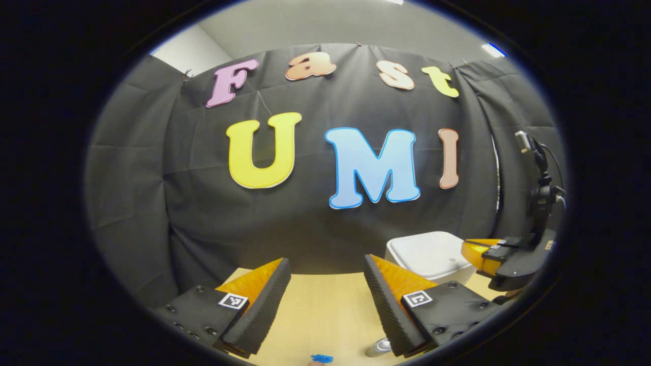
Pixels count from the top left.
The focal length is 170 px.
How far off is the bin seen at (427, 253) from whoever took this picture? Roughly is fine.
0.33 m
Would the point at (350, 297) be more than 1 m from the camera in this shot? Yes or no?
No
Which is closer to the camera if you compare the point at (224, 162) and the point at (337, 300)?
The point at (337, 300)
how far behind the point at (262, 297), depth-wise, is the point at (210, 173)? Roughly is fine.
0.53 m
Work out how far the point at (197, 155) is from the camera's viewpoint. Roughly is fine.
0.60 m
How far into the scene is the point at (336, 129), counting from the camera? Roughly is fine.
0.59 m
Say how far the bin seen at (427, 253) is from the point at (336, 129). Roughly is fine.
0.56 m
